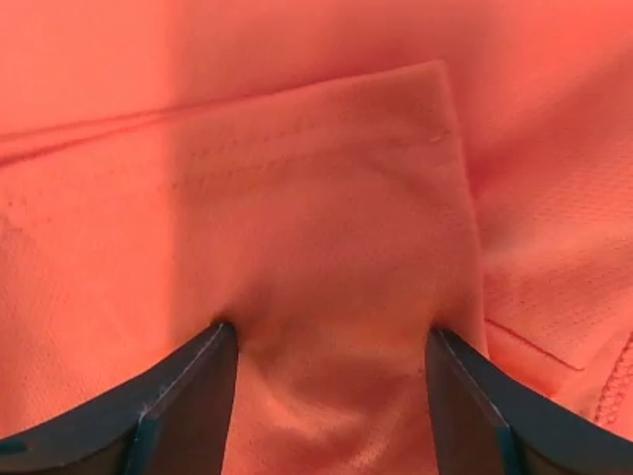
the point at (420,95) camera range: 0.134 metres
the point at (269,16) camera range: 0.133 metres
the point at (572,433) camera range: 0.081 metres
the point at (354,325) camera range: 0.147 metres
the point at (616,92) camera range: 0.131 metres
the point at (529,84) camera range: 0.133 metres
